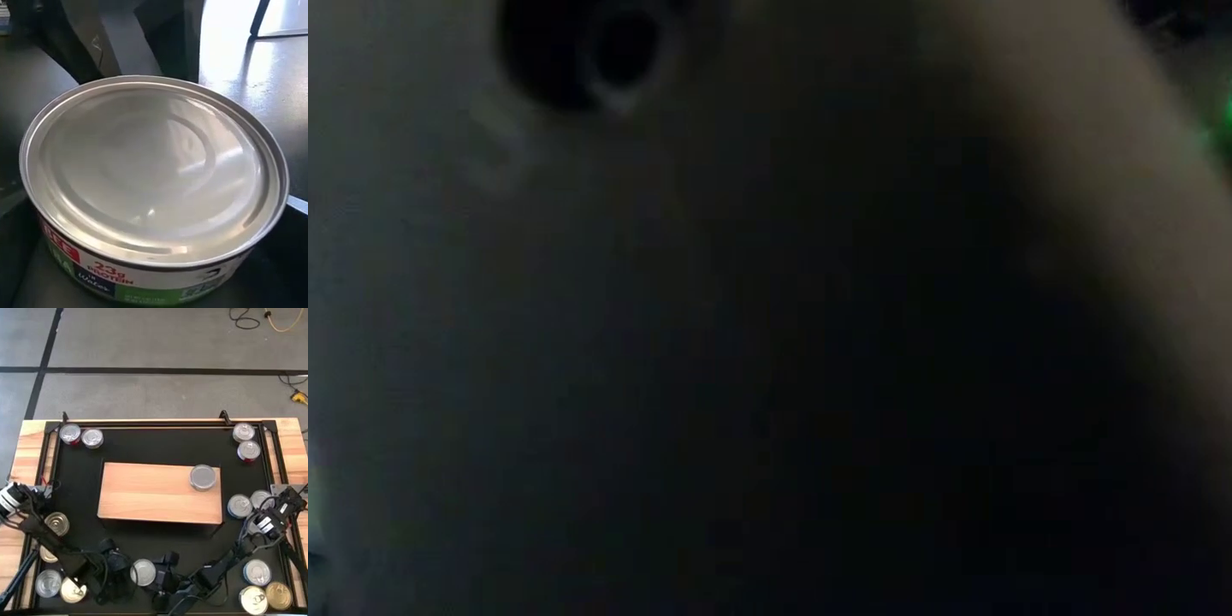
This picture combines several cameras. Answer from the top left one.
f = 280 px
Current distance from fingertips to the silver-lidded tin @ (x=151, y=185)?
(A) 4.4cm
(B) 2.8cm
B
